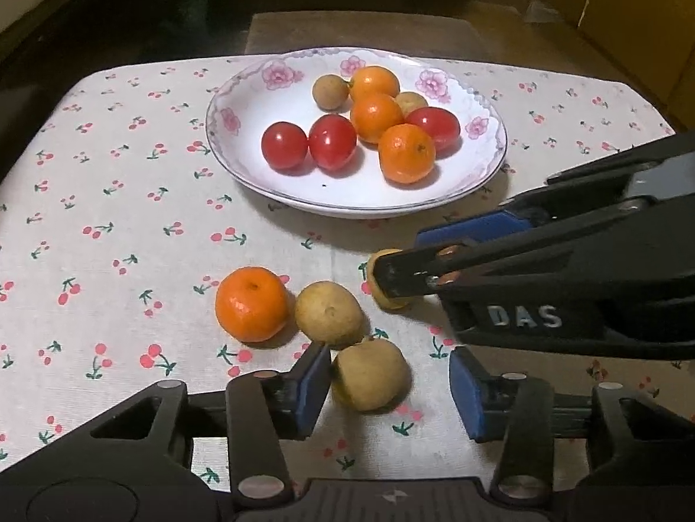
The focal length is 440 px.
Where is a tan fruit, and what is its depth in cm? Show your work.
Position in the image: (369, 376)
Edge pixels: (358, 343), (389, 407)
Apparent size = √((389 - 358)² + (407 - 343)²) = 71 px
True size ≈ 2.8 cm
Distance = focal length · true size / apparent size = 440 · 2.8 / 71 = 17.4 cm
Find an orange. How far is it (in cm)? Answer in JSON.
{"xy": [251, 303], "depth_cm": 17.2}
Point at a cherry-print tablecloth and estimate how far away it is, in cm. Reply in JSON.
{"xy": [101, 242], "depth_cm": 20.1}
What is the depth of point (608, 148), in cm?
32.7
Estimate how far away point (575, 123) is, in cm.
34.4
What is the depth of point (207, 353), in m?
0.177
